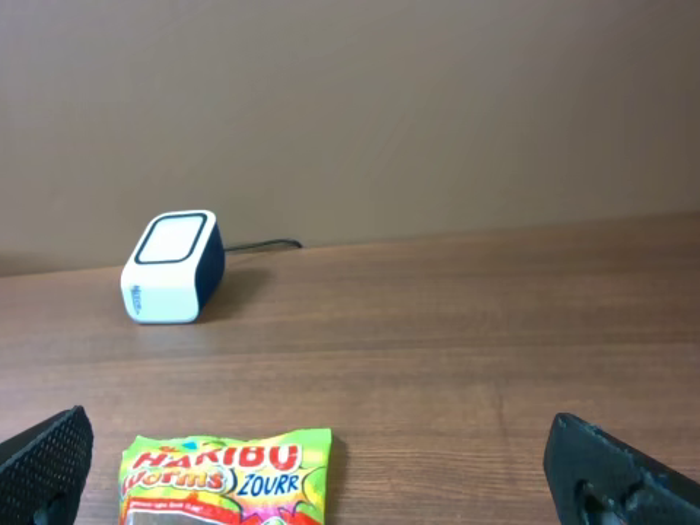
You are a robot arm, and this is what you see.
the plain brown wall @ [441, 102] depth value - 55.0 centimetres
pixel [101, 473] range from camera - 32.9 centimetres
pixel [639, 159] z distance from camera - 57.1 centimetres
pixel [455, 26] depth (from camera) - 51.2 centimetres
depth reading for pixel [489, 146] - 57.2 centimetres
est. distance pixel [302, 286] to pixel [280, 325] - 7.9 centimetres
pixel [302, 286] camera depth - 54.6 centimetres
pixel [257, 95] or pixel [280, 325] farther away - Pixel [257, 95]
